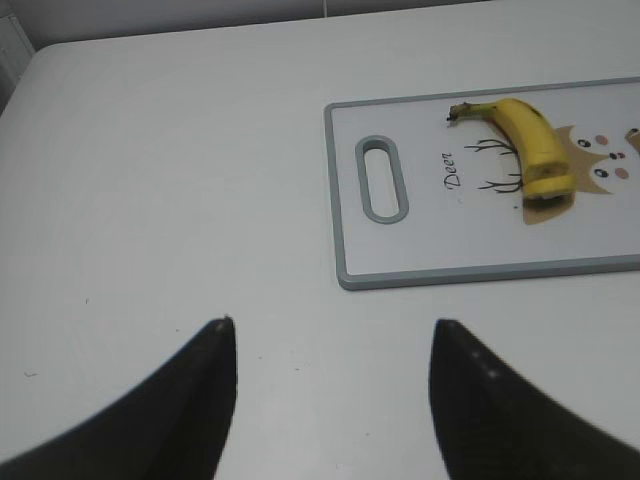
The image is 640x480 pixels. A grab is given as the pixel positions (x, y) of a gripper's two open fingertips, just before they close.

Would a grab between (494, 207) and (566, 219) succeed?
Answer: No

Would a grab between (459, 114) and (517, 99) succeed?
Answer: No

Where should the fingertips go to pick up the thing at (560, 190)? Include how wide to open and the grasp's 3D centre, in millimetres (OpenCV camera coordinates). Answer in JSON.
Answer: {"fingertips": [[493, 185], [571, 149]], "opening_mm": 88, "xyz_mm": [189, -52, 445]}

